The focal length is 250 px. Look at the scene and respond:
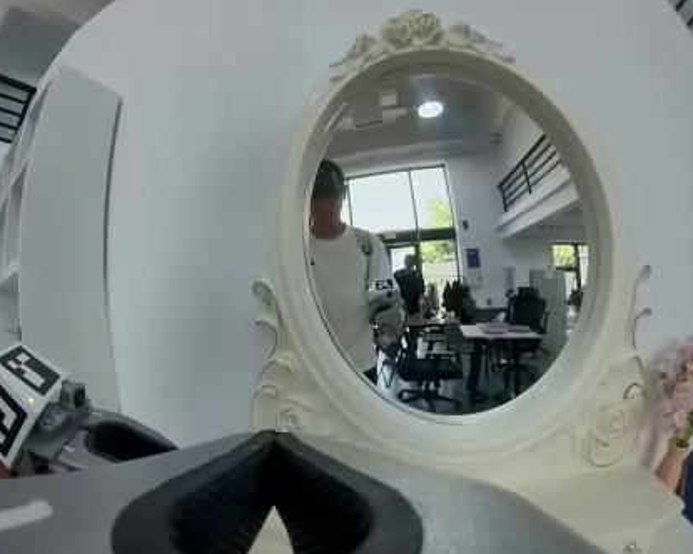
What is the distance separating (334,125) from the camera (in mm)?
394

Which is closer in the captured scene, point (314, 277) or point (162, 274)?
point (314, 277)

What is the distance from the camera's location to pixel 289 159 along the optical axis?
386 mm

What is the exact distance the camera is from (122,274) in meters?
0.496

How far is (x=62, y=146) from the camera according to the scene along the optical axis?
38.6 centimetres

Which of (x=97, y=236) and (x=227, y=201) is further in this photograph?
(x=97, y=236)

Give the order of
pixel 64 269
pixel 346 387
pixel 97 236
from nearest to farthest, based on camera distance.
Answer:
pixel 346 387 → pixel 64 269 → pixel 97 236

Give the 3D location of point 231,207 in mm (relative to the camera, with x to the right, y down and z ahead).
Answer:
(-200, -131, 421)

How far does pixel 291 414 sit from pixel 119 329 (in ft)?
1.804

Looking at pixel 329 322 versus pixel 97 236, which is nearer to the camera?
pixel 329 322

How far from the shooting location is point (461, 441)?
0.315 m

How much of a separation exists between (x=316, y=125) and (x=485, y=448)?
53.4cm

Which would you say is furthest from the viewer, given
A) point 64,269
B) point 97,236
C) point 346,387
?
point 97,236

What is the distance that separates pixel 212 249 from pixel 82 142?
60.5 cm

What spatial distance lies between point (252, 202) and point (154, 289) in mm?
313

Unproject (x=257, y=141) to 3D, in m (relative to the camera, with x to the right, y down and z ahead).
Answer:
(-0.145, -0.248, 0.415)

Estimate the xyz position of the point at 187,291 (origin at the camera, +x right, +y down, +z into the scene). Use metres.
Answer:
(-0.312, 0.021, 0.436)

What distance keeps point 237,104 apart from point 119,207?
1.453 ft

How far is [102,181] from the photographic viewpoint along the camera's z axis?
20.59 inches

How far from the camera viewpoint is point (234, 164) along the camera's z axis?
0.425 metres

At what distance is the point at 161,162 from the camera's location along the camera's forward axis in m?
0.480

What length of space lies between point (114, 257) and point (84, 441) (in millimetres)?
614

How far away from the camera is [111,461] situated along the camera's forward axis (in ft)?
0.360
